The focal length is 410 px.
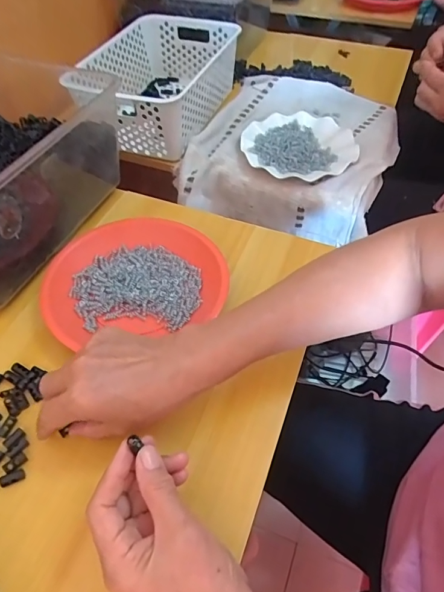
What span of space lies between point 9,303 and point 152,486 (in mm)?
274

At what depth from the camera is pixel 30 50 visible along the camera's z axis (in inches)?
34.75

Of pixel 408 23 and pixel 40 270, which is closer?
pixel 40 270

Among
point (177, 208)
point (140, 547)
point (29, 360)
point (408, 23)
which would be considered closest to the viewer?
point (140, 547)

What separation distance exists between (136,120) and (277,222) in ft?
0.899

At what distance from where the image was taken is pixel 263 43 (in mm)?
1069

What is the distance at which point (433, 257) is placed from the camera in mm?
309

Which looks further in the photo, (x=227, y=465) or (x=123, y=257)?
(x=123, y=257)

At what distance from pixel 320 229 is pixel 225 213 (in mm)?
157

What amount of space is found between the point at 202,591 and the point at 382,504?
281 mm

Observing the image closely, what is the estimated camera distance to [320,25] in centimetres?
115.2

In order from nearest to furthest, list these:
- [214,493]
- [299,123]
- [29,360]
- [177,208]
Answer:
[214,493]
[29,360]
[177,208]
[299,123]

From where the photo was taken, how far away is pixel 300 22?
3.890 feet

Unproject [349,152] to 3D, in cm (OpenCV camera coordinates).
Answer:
(20.0, -22.5, 63.6)

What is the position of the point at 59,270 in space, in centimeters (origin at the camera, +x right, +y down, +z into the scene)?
(-18.4, -2.8, 46.0)

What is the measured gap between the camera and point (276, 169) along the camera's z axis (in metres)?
0.628

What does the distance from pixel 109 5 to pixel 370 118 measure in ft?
1.896

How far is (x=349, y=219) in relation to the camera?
59.9 centimetres

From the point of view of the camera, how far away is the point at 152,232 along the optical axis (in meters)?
0.493

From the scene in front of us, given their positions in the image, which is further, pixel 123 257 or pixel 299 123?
pixel 299 123

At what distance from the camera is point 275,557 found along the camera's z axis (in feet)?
2.490

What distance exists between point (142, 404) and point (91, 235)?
25.5cm

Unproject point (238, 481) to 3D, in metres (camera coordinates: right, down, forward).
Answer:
(0.015, 0.170, 0.370)
